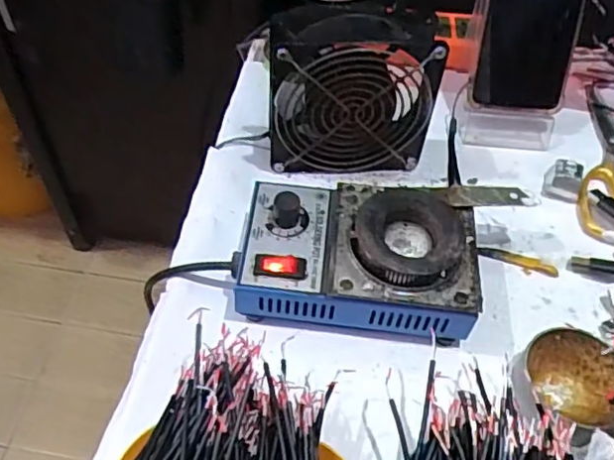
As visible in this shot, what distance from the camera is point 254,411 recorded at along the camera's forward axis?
0.32 meters

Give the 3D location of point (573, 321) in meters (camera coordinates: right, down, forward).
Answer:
(0.180, 0.062, 0.425)

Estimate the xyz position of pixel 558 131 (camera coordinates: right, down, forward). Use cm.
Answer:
(21.6, -8.5, 53.9)

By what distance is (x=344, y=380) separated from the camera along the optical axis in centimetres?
38.4

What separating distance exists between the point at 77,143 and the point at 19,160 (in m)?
0.21

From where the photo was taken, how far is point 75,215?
987 mm

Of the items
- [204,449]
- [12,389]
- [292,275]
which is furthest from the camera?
[12,389]

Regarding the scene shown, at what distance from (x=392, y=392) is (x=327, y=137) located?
19.3 cm

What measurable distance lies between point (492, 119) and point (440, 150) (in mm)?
49

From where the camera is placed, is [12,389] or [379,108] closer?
[379,108]

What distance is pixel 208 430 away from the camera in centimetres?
29.7

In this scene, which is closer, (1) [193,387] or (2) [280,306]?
(1) [193,387]

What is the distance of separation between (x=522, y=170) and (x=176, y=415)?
0.34 meters

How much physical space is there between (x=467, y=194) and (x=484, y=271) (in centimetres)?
5.9

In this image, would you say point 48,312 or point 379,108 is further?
point 48,312

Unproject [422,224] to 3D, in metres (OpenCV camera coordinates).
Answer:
(0.075, -0.004, 0.404)

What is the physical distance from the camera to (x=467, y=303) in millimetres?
377

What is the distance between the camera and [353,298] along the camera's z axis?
1.246 feet

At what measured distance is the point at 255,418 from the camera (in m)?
0.32

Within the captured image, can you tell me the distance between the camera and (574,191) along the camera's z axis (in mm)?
482

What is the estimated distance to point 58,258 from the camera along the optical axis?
3.464 feet

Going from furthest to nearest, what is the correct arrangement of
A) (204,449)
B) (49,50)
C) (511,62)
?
(49,50)
(511,62)
(204,449)

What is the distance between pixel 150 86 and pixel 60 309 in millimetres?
443
